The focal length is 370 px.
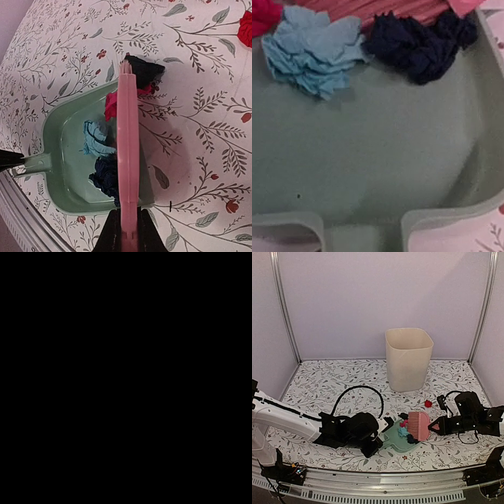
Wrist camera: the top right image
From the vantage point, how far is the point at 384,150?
15.6cm

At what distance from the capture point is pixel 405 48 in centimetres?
15.9

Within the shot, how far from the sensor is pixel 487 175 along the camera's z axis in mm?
150

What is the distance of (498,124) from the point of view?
0.154m

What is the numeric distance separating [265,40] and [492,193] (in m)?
0.113

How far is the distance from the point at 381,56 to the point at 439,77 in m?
0.029

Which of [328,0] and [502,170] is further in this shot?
[328,0]

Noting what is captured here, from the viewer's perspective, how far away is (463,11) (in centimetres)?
16.7

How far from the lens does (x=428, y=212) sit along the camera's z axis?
0.114 m

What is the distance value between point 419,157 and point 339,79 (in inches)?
1.88

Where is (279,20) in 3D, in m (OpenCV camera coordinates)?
(-0.045, -0.051, 0.166)

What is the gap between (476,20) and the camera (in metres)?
0.173

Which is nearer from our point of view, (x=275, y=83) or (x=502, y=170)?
(x=502, y=170)

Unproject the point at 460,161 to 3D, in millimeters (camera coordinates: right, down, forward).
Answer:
(36, 15, 158)

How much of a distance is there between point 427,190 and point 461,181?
16 millimetres

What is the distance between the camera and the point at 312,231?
107mm

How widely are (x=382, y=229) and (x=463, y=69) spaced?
96 mm

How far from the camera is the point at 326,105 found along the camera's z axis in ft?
0.530

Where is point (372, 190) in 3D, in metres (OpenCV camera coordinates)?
(-0.002, 0.026, 0.148)

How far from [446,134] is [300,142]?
6.4cm
